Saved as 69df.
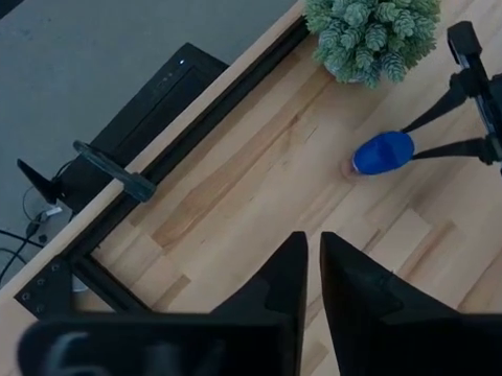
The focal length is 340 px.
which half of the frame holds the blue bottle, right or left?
right
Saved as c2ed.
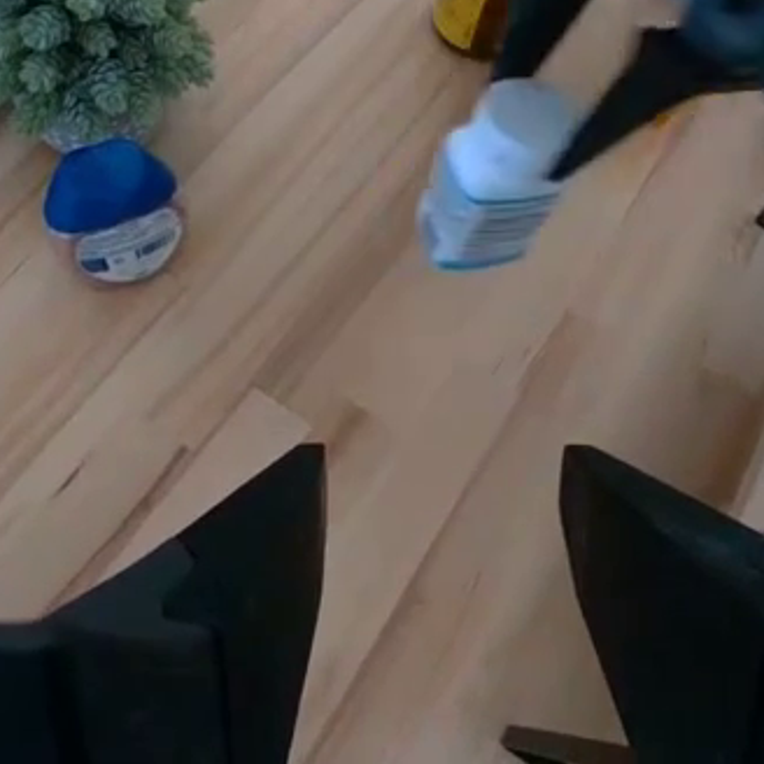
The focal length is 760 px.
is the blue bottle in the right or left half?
left
